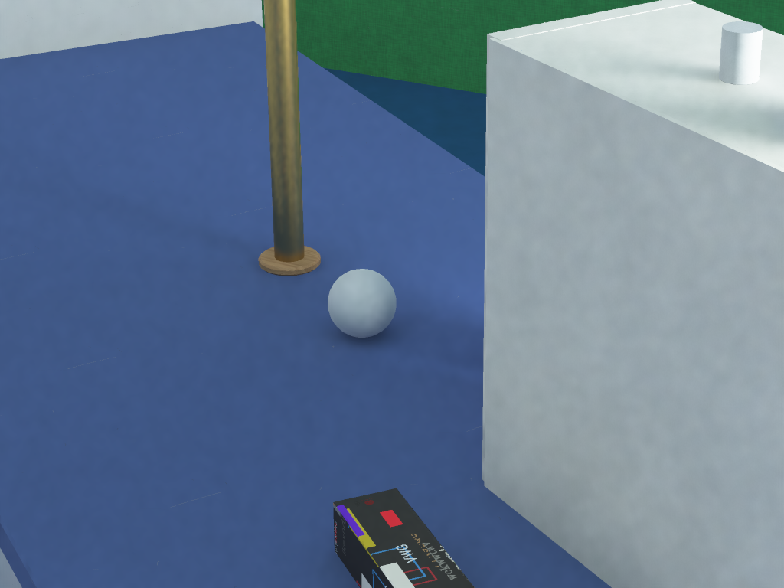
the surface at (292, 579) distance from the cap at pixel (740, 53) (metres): 0.4
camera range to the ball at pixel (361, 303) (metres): 1.5
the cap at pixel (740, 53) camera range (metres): 1.1
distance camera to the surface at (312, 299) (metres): 1.6
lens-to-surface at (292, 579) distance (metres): 1.2
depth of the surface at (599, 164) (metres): 1.1
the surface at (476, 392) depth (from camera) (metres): 1.4
